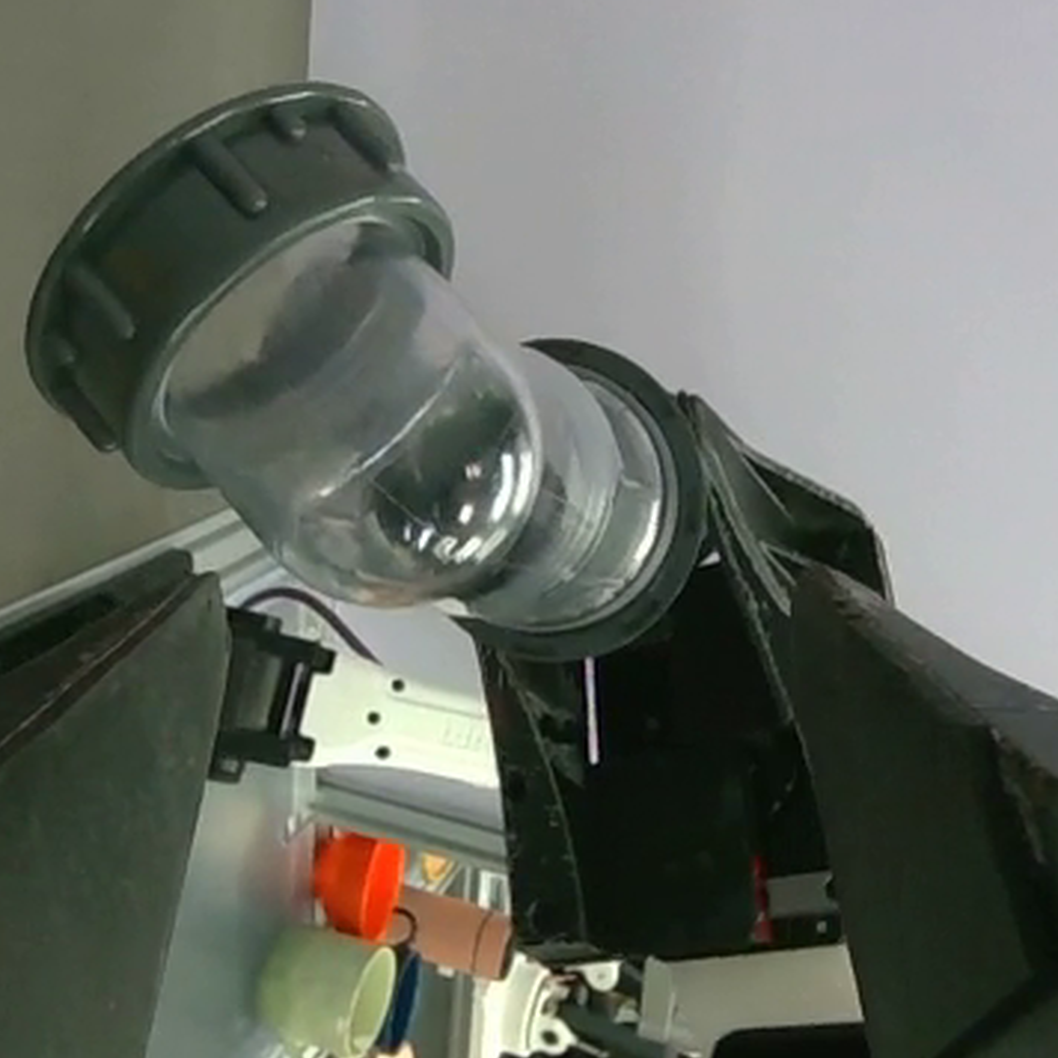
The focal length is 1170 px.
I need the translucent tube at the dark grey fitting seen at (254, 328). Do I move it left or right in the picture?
Left
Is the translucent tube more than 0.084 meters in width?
No
